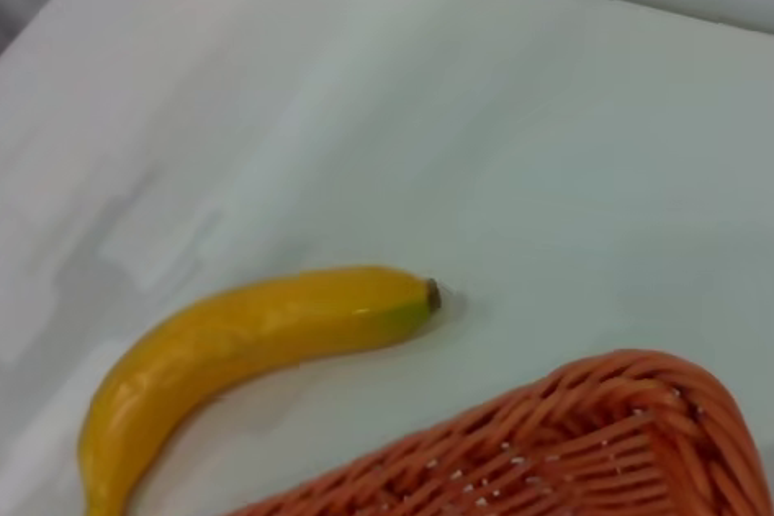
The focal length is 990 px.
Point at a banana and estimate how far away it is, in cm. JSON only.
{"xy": [233, 356], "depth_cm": 42.8}
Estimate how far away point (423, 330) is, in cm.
42.6
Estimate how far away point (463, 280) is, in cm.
42.9
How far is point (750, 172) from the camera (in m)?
0.394
